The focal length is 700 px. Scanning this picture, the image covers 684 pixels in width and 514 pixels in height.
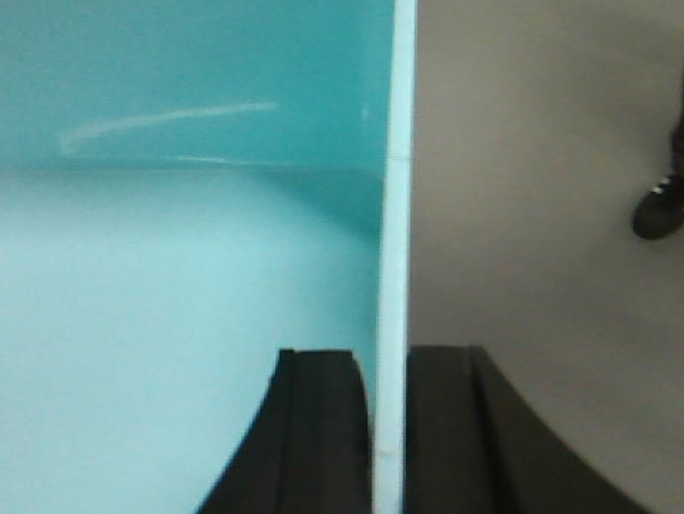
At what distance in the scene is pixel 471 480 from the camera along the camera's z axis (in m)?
0.089

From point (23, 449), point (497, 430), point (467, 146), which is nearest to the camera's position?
point (497, 430)

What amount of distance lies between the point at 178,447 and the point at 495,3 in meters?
1.741

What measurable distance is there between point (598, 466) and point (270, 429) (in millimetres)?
1221

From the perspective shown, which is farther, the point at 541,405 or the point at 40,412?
the point at 541,405

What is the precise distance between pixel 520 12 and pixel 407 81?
5.725 ft

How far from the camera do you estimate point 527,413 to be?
0.305 ft

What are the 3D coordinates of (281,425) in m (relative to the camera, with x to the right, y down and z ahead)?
(-0.008, 0.022, 0.096)

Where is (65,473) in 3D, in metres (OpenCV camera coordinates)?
(-0.085, 0.067, 0.229)

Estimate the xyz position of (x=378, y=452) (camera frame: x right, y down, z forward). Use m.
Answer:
(0.005, 0.027, 0.101)

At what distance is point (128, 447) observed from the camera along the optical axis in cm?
23.1

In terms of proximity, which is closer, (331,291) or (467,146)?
(331,291)

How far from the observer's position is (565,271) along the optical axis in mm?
1366

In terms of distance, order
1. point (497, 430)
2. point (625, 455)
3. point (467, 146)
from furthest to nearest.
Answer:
1. point (467, 146)
2. point (625, 455)
3. point (497, 430)

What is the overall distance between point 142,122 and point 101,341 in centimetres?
7.7

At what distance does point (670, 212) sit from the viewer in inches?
52.42

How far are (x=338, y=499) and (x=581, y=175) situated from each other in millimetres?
1491

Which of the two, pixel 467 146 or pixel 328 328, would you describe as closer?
pixel 328 328

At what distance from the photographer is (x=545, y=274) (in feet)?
4.479

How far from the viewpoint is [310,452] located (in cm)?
9.2

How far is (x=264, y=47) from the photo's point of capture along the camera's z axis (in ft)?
0.754

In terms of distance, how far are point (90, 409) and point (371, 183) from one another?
12.3 centimetres

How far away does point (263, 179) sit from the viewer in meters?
0.264
